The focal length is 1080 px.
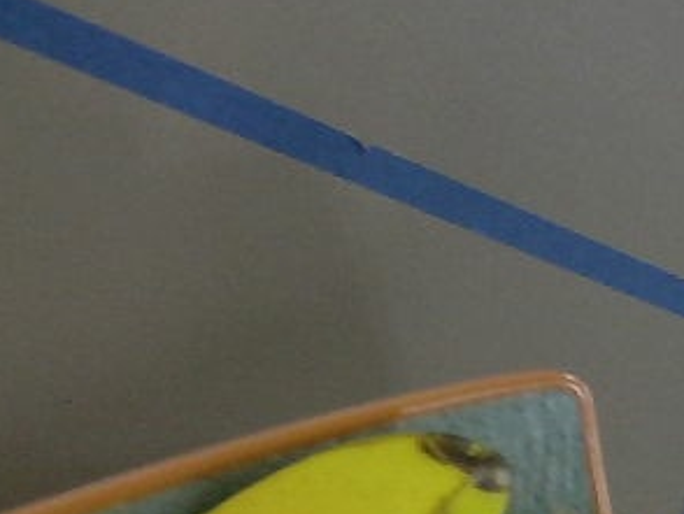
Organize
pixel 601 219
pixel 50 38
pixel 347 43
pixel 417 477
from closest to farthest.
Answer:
pixel 417 477
pixel 50 38
pixel 347 43
pixel 601 219

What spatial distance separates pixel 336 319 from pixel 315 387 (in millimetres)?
17

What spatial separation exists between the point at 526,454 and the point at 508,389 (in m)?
0.016

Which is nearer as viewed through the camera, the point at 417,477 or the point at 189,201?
the point at 417,477

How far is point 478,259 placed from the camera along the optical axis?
27.3 cm

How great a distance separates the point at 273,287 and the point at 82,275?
41 mm

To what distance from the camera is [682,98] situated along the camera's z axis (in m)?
0.291

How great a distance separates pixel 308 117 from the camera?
0.833 feet

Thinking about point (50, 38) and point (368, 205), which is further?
point (368, 205)

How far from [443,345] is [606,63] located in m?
0.086

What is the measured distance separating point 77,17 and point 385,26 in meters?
0.068

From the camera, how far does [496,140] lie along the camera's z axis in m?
0.272

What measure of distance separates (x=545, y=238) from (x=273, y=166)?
7.5cm

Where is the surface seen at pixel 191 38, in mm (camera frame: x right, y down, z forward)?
(-32, -47, 244)

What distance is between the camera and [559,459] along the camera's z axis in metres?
0.213

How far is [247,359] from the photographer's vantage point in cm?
25.4

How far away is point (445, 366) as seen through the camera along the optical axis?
27.2cm

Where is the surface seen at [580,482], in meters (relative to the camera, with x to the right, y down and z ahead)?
(0.049, 0.046, 0.215)

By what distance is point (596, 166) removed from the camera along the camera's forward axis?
0.283m

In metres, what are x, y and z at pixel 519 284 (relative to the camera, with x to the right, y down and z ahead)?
(0.046, 0.007, 0.278)

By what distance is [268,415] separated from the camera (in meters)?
0.256

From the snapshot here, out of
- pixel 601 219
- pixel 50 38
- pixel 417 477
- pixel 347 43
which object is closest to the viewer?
pixel 417 477
